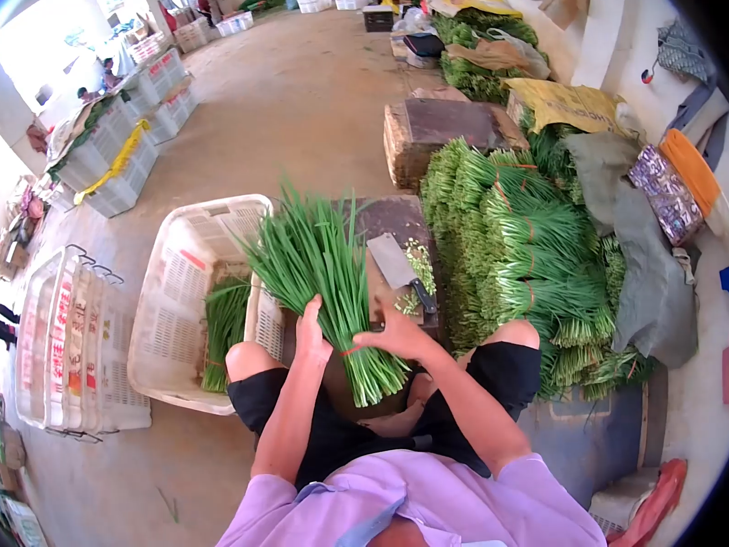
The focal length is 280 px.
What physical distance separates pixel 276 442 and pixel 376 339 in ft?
0.853

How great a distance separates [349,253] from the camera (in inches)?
20.51

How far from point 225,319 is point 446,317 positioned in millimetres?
815

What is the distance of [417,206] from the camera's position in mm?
890

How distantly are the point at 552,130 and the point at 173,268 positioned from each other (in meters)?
1.662

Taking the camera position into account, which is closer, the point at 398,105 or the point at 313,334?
the point at 313,334

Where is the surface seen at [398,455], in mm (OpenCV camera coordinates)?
(63, 307, 401)

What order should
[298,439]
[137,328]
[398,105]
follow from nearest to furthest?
[298,439]
[137,328]
[398,105]

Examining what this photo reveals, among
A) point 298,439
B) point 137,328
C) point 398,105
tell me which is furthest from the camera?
point 398,105

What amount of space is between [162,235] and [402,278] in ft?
2.811

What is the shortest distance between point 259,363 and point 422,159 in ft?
3.258

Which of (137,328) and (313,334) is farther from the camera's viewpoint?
(137,328)

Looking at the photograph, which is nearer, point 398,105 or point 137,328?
point 137,328

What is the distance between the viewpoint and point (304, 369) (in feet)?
1.559

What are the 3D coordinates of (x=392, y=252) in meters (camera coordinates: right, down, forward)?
(0.080, -0.059, 0.799)

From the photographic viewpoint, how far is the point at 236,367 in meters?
0.512

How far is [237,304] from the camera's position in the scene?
0.962 meters

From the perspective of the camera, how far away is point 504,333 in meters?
0.516

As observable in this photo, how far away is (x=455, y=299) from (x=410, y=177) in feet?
1.927

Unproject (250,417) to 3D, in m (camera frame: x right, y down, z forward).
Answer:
(-0.222, 0.287, 0.468)

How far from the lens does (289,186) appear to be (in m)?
0.542

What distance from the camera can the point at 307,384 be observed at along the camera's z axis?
1.547 ft

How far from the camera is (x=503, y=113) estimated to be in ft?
3.662
